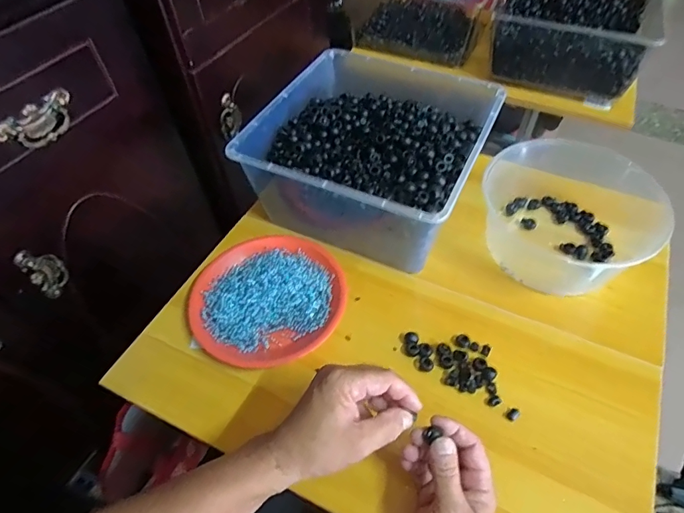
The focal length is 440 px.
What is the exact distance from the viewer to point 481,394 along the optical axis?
49.9 centimetres

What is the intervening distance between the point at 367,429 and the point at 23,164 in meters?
0.48

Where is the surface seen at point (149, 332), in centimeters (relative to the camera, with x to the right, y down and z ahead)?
(-24.2, 9.5, 56.7)

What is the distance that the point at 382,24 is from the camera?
104.4 centimetres

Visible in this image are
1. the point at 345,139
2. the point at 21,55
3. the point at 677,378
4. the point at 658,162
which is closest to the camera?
the point at 21,55

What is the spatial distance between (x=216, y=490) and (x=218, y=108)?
56.4 centimetres

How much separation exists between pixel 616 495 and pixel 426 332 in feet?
0.84

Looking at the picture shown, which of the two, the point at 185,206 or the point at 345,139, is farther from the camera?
the point at 185,206

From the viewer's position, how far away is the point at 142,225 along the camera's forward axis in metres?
0.69

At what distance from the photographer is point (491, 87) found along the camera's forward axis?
2.128 ft

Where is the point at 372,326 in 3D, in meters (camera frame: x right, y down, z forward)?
(0.040, 0.091, 0.567)

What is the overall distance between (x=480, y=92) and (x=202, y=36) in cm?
41.7

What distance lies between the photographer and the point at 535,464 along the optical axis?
45.8 cm

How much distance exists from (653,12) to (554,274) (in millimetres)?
707

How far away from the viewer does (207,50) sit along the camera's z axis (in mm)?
655

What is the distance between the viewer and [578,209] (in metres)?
0.66

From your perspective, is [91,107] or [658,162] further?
[658,162]

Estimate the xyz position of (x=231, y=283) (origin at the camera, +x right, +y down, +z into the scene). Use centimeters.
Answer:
(-14.2, 3.5, 57.6)

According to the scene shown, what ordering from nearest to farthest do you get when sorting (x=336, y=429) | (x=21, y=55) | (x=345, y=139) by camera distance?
(x=336, y=429)
(x=21, y=55)
(x=345, y=139)

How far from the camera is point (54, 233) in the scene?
23.56 inches

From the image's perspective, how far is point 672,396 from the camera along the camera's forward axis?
130.4 centimetres

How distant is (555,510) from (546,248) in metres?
0.35

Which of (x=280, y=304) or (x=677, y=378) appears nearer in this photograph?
(x=280, y=304)
